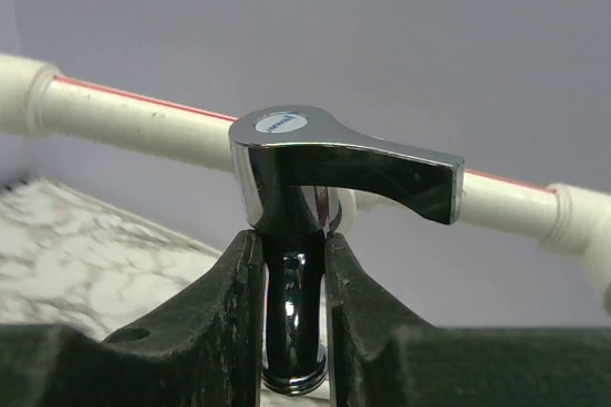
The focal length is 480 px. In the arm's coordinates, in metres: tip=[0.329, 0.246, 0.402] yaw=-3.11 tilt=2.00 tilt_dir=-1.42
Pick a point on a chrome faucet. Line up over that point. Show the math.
Chrome faucet: pixel (301, 156)
Spot straight below the gripper: (296, 242)
Error right in the image ≈ -0.005 m
Error up in the image ≈ -0.012 m, after correcting for the viewing angle (in raw pixels, the point is above the landing spot)
Image right, in the arm's axes = (cos(yaw), sin(yaw)) = (cos(-3.11), sin(-3.11)) = (-1.000, -0.032)
Image up, in the arm's axes = (-sin(yaw), cos(yaw)) = (0.032, -1.000)
Move = error right × image right + error up × image up = -0.005 × (-1.000, -0.032) + (-0.012) × (0.032, -1.000) = (0.005, 0.012) m
New position = tip + move = (0.329, 0.246) + (0.005, 0.012) = (0.334, 0.258) m
Length of the move = √(0.005² + 0.012²) = 0.013 m
Already lined up (within 0.02 m)? 0.013 < 0.02, so yes
